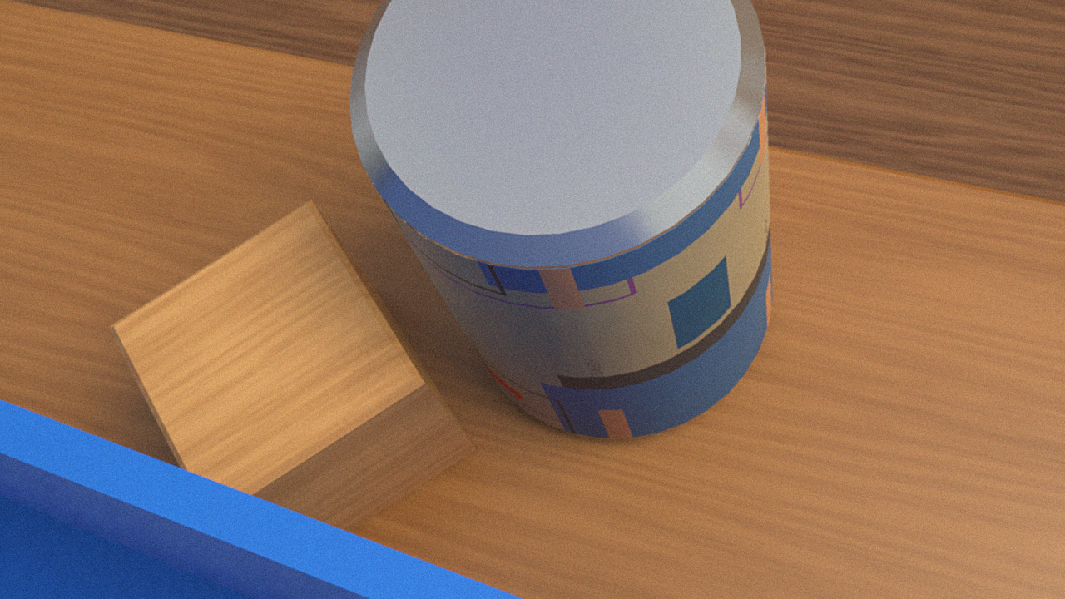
Input: What's the range from the camera to the can seen at x=581, y=193? Roughly is fine. Tell me briefly.
Output: The depth is 226 mm.
Input: Estimate how far from the lens the block seen at x=291, y=378 is. Roughly is fine. Tell me briefly.
Output: 286 mm, roughly.
Input: Does the surface at x=400, y=244 appear deeper in the image than the surface at x=210, y=415? True or false?
Output: true
